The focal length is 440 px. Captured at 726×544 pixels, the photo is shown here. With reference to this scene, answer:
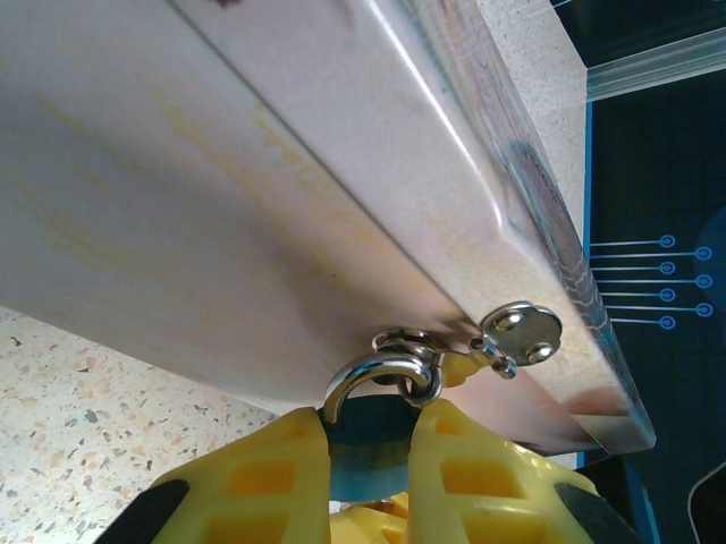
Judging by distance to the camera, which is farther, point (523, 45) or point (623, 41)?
point (623, 41)

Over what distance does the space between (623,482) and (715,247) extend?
564 mm

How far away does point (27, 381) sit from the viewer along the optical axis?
13.6 centimetres

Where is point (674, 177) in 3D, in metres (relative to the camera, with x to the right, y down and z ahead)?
(0.430, -0.130, 0.604)

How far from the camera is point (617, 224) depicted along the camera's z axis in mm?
639

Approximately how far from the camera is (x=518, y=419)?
0.408ft

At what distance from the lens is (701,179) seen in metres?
0.583

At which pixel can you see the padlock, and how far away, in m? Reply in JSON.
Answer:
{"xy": [365, 421], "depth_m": 0.086}

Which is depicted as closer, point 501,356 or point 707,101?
point 501,356

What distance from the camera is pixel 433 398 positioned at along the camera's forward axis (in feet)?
0.269

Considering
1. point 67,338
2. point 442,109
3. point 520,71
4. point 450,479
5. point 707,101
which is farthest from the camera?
point 707,101

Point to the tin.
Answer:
(227, 183)

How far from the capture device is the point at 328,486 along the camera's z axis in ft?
0.207

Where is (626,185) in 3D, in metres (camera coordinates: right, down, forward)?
(0.387, -0.126, 0.641)

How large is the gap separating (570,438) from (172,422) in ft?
0.464

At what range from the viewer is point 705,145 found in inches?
23.09

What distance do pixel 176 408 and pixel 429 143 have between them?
0.161 m

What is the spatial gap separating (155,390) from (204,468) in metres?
0.113

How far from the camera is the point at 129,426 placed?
158mm
